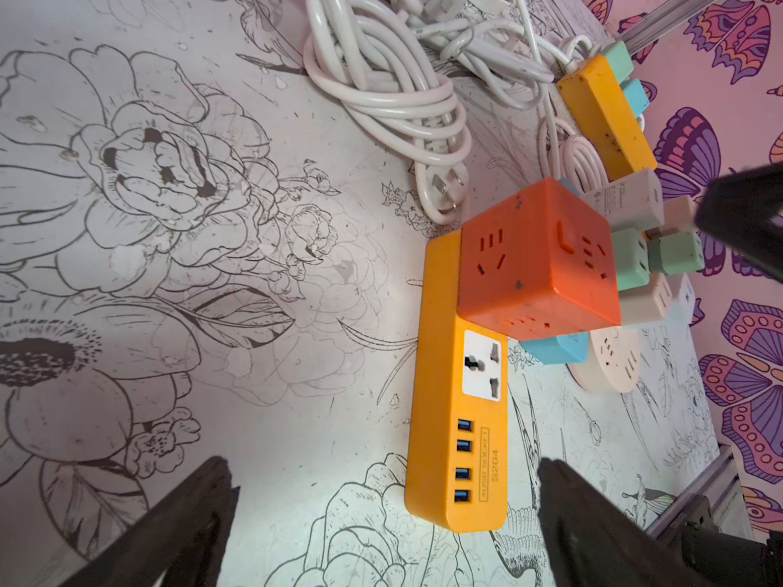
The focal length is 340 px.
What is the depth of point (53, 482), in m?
0.109
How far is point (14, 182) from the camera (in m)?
0.117
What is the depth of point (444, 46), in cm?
25.9
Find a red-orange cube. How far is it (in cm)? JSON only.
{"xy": [539, 262], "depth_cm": 15.5}
